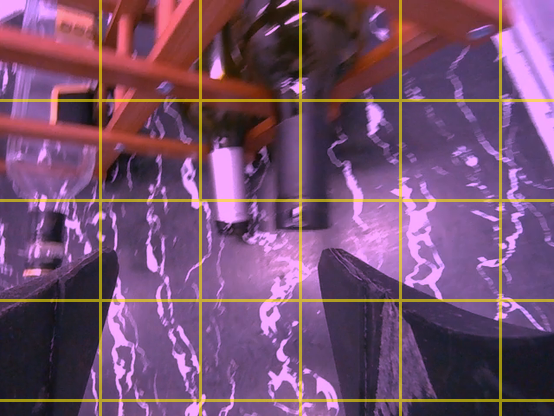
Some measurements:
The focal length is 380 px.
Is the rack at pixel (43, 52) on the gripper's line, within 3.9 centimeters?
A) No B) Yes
A
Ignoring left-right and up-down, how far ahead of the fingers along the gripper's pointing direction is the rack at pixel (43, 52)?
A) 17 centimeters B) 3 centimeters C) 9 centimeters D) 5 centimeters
C
